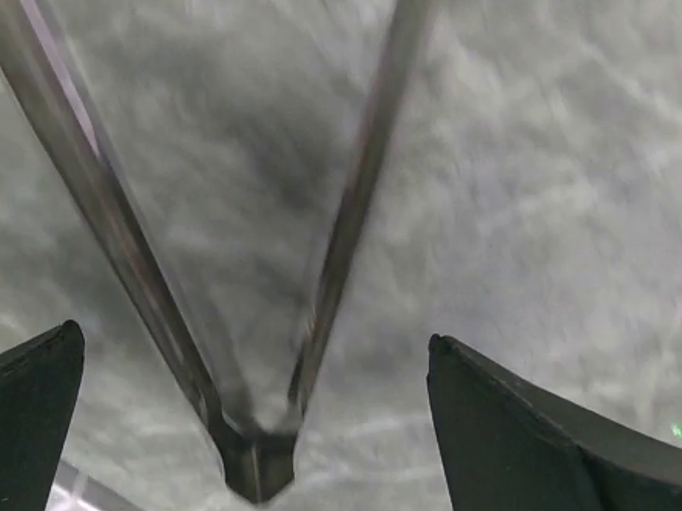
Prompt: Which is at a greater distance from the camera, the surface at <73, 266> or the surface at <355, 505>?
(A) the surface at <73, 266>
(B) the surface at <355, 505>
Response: (B)

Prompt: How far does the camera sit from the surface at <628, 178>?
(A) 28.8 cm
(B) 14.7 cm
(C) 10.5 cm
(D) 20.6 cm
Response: (B)

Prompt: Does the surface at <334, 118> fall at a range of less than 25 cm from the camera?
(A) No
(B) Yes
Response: (B)

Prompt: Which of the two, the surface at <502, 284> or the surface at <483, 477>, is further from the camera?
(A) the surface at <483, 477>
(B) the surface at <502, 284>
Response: (B)

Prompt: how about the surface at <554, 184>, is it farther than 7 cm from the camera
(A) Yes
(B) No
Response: (A)

